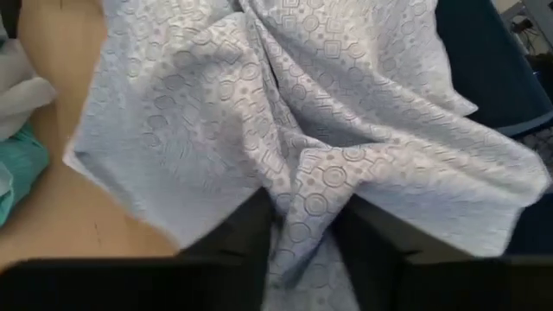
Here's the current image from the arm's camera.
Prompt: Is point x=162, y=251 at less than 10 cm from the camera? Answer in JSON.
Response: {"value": false}

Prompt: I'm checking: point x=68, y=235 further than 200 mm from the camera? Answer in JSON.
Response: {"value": true}

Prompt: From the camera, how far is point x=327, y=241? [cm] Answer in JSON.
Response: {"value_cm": 9.4}

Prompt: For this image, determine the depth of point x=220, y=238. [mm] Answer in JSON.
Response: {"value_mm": 65}

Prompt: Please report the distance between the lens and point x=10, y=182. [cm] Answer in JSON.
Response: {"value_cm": 24.4}

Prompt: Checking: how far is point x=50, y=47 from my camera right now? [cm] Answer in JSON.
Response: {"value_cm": 34.1}

